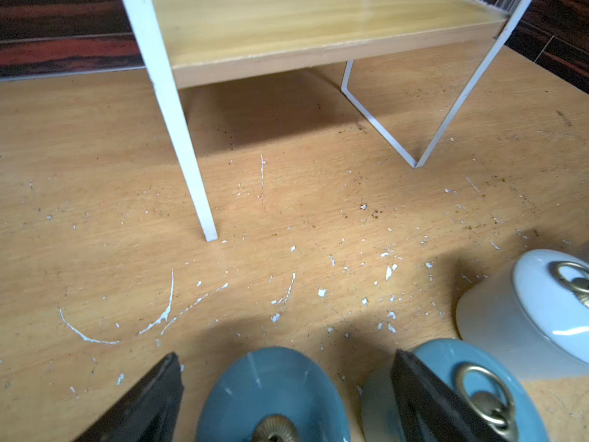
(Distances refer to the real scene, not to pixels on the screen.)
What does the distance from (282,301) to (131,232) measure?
6.87 inches

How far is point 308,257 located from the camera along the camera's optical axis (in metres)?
0.258

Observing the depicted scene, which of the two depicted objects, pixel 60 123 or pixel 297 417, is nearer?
pixel 297 417

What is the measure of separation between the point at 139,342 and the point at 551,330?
0.293m

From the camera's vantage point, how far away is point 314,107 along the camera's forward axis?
1.333 feet

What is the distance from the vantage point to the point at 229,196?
29.3 cm

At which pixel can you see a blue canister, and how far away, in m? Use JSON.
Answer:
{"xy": [271, 398], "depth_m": 0.119}

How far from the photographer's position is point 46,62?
41.9 cm

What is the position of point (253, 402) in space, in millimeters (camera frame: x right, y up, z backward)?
(-20, -82, -117)

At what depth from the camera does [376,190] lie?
1.039 ft

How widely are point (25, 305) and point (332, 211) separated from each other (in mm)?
306

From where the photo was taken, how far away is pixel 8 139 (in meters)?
0.316

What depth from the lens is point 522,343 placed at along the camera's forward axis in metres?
0.174

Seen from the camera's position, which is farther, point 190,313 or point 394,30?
point 190,313

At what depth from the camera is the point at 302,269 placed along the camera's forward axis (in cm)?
25.0

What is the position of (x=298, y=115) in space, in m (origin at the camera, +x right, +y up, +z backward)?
(0.006, 0.155, -0.392)

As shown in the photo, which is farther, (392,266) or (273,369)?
(392,266)

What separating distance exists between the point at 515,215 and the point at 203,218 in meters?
0.362
